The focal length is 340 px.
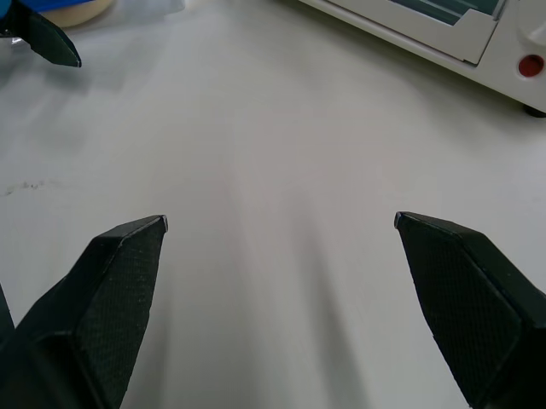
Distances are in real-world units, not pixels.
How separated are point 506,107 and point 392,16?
104 millimetres

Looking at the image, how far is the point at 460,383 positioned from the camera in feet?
0.23

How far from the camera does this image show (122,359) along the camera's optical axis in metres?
0.07

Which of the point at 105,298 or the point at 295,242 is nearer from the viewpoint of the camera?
the point at 105,298

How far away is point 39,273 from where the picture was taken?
183 millimetres

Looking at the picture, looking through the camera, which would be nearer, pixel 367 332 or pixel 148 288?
pixel 148 288

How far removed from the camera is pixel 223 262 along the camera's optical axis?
17.8cm

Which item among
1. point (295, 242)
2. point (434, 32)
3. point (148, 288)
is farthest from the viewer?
point (434, 32)

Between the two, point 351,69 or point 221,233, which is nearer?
point 221,233

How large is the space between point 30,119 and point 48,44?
60mm

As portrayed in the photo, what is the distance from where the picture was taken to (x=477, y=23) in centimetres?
20.2

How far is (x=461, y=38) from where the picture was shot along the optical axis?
0.693 feet

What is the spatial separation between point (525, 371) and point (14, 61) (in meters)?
0.41

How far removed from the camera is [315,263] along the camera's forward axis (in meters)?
0.17

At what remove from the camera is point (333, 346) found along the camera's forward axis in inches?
5.86

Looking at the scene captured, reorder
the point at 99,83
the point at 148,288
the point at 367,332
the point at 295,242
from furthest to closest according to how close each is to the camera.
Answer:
the point at 99,83 > the point at 295,242 > the point at 367,332 > the point at 148,288

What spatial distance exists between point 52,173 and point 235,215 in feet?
0.44

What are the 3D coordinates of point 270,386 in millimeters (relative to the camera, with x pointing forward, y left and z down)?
(142, -1, 78)

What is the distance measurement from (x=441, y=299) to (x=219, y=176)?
161 mm

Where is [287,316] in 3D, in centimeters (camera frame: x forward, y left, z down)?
(15.9, -0.9, 5.4)

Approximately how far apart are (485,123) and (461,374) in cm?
20.5

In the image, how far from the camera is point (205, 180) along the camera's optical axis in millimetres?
215

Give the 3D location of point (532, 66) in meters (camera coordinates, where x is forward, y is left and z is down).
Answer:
(0.189, -0.150, -0.077)
